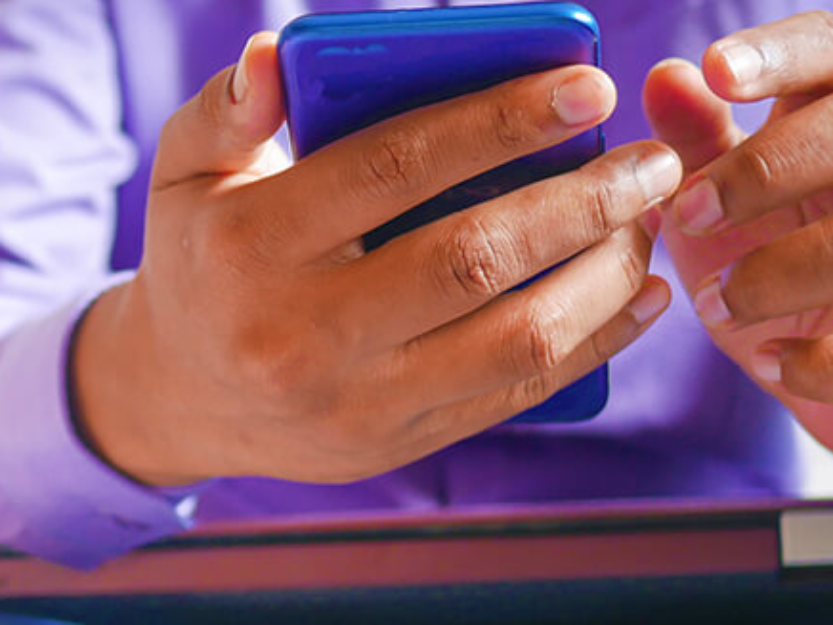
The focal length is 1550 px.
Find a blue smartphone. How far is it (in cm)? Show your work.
Position in the image: (425, 73)
Endpoints: (360, 12), (608, 390)
Size in the image = √((608 − 360)² + (390 − 12)²) = 452 px
Physical size ≈ 10.2 cm
Distance from the camera = focal length × physical size ÷ size in the image = 1550 × 10.2 ÷ 452 = 35.0 cm
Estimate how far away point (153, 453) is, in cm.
44.4
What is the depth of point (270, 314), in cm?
37.8
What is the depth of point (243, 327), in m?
0.380
